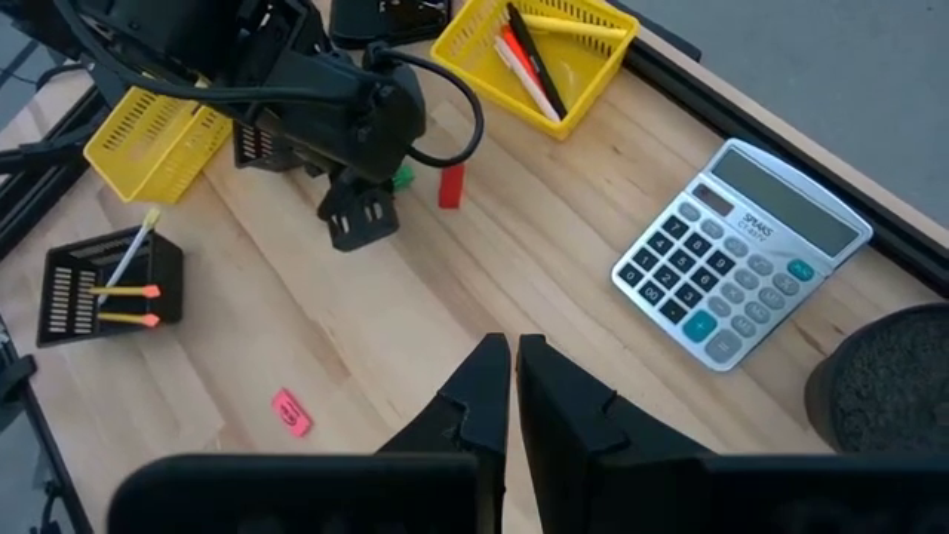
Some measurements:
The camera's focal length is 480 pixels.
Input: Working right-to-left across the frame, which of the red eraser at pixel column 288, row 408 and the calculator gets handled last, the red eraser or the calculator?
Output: the red eraser
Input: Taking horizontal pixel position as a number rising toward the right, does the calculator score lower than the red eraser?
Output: no
